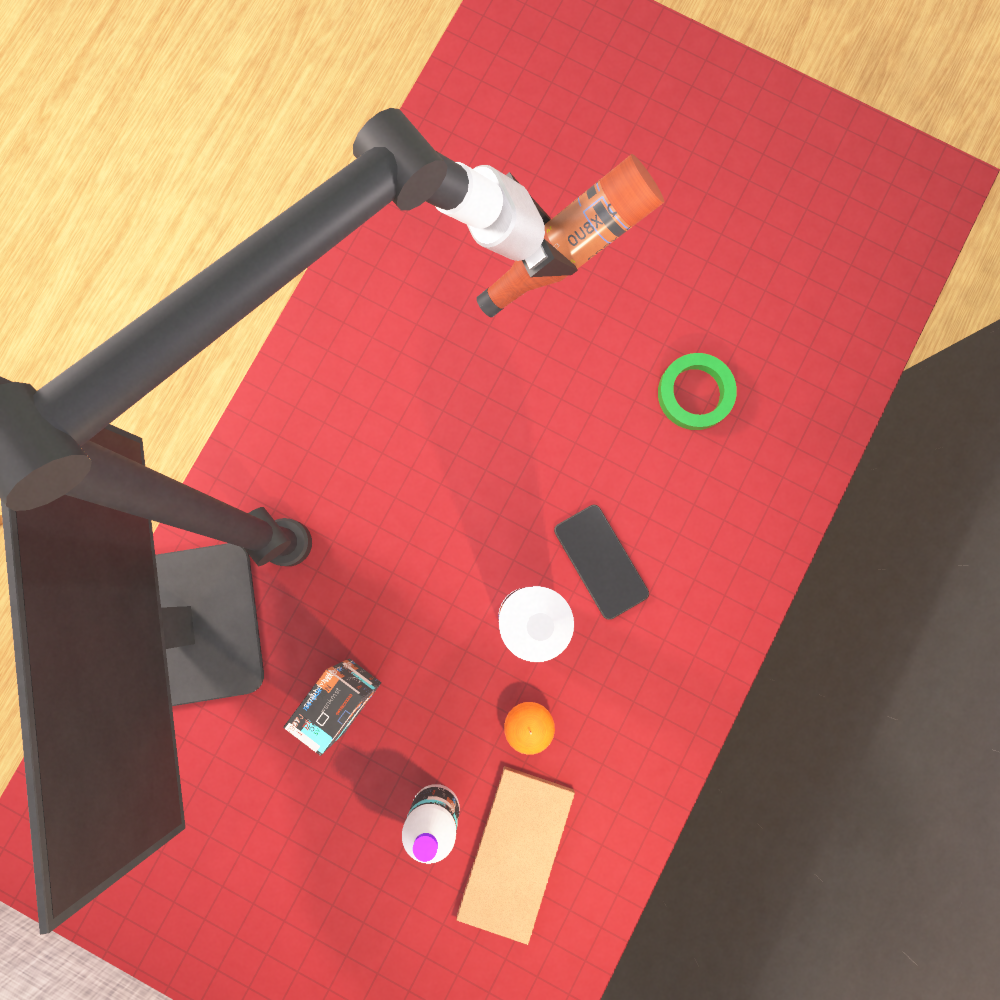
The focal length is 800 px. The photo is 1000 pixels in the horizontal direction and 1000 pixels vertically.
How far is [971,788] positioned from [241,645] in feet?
3.26

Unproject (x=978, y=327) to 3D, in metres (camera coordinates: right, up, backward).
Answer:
(1.261, 0.455, -2.109)

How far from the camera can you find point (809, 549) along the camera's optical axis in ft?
3.90

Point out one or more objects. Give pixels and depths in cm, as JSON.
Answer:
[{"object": "phone", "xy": [601, 562], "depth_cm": 117.5}, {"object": "box", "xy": [515, 855], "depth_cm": 111.5}]

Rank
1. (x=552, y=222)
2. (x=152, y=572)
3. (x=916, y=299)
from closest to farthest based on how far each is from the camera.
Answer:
(x=552, y=222), (x=152, y=572), (x=916, y=299)

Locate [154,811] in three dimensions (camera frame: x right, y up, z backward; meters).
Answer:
(-0.400, -0.361, -0.927)

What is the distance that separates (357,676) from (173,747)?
0.24 metres

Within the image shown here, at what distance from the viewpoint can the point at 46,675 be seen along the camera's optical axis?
75.3 cm

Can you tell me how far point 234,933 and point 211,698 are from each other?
1.071ft

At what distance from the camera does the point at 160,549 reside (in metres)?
1.18

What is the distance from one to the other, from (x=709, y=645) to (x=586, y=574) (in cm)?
20.7

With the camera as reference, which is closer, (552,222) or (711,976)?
(552,222)

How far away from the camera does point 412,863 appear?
44.60 inches

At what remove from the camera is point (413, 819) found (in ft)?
3.32

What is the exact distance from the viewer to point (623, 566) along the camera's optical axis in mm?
1174

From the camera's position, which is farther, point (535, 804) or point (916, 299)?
point (916, 299)

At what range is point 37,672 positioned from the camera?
73.9 cm

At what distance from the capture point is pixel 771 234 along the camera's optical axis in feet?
4.08
